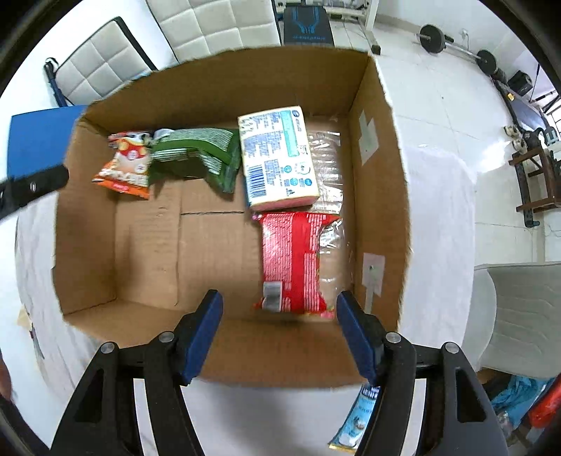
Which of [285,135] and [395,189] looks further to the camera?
[285,135]

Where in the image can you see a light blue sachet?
(357, 418)

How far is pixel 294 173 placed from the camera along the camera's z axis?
0.573 ft

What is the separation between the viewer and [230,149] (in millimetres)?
213

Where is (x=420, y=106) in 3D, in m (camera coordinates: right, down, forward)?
(0.202, -0.191, 0.223)

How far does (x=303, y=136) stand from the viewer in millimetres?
176

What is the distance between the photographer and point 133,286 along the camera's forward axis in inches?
9.22

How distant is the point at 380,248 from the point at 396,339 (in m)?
0.095

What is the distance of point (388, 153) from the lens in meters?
0.133

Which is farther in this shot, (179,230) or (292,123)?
(179,230)

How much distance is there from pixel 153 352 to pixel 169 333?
0.013m

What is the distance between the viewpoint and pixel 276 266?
0.189 metres

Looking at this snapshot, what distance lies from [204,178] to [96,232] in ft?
0.553

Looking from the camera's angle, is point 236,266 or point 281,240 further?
point 236,266

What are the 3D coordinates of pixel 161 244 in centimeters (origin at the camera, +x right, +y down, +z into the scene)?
(-14.7, 0.9, 23.4)

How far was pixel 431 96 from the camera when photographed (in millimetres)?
222

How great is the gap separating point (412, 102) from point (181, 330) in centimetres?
35.9

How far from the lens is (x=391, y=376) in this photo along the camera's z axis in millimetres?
52
